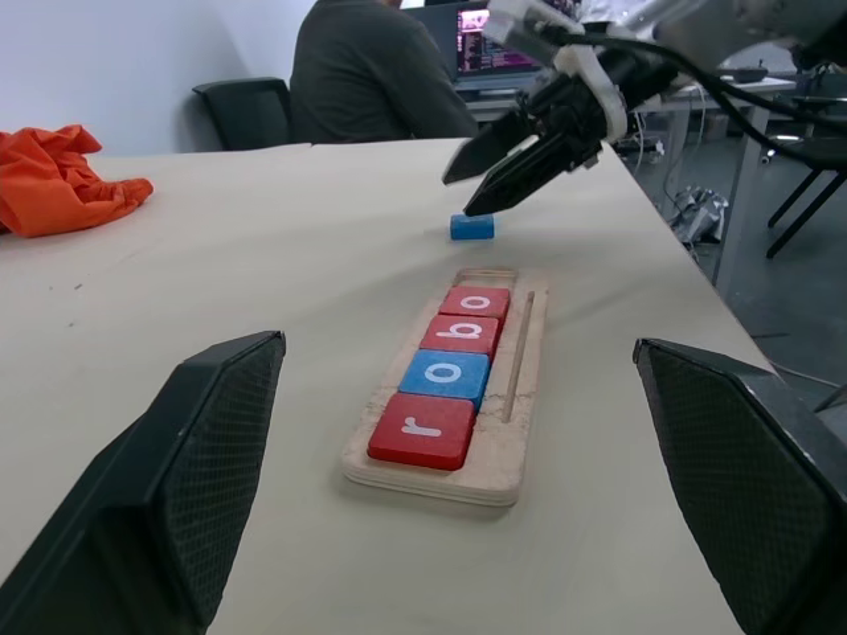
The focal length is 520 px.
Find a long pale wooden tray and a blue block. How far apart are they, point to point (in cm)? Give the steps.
Long pale wooden tray: pixel (490, 476), depth: about 15.4 cm
Blue block: pixel (437, 373), depth: about 19.5 cm
Offset in the image plane: about 3.0 cm
Depth offset = 19.5 - 15.4 = 4.1 cm
Distance = sqrt(offset in the image plane^2 + depth offset^2) = sqrt(3.0^2 + 4.1^2) = 5.1 cm
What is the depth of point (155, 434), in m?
0.063
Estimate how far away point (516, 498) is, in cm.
15.1
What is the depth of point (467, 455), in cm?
16.2
